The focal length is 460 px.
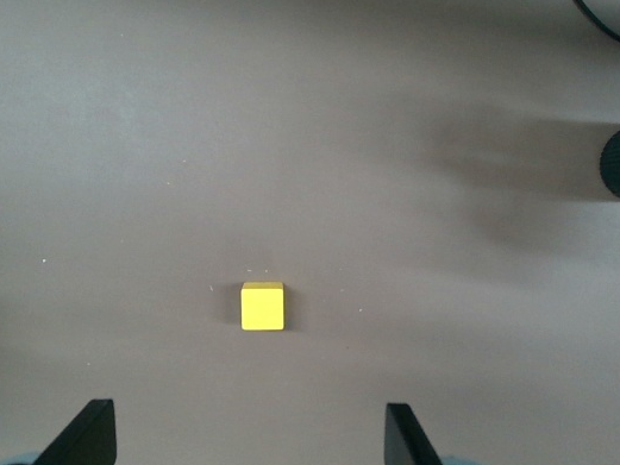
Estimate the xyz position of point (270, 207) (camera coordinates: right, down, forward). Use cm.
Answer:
(-5.0, -3.1, 57.8)

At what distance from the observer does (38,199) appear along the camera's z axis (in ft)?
1.856

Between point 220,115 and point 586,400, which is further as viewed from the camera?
point 586,400

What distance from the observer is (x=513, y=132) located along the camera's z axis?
0.582 metres

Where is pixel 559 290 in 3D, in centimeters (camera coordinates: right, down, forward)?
(31.8, 7.5, 59.9)

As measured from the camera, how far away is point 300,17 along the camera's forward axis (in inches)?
22.12

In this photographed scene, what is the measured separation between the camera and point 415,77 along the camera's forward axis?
57.3 centimetres

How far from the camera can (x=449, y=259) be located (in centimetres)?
59.1

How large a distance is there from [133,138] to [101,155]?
0.046 meters

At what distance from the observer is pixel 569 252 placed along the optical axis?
23.47 inches

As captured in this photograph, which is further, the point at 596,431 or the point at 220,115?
the point at 596,431

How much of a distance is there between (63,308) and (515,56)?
64.9 cm

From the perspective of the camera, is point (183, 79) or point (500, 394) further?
point (500, 394)

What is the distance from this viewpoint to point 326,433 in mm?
603

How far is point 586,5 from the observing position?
571 mm

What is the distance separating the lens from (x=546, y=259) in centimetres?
59.6

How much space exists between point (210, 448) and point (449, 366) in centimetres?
33.4

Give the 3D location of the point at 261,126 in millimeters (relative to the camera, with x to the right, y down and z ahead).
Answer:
(-61, -130, 570)

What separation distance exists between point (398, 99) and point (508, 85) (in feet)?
0.445

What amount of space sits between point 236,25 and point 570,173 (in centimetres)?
45.0

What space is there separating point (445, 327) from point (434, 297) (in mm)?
42
